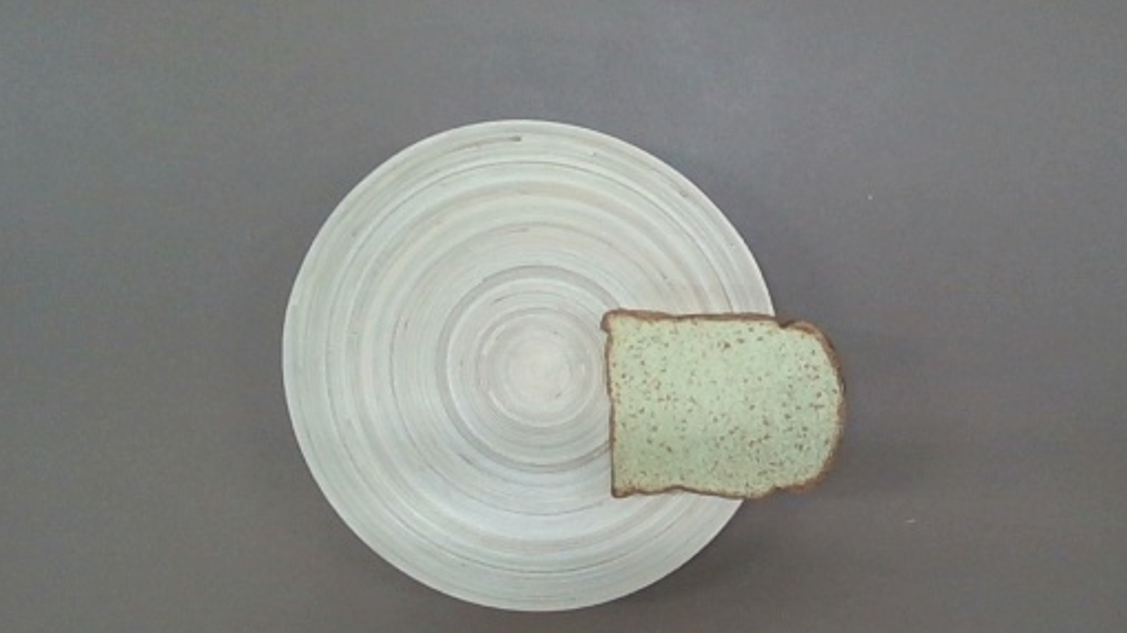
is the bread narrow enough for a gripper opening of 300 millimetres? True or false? True.
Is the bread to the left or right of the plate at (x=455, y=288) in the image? right
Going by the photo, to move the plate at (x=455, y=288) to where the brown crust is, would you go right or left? right
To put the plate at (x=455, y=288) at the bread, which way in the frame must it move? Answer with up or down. down
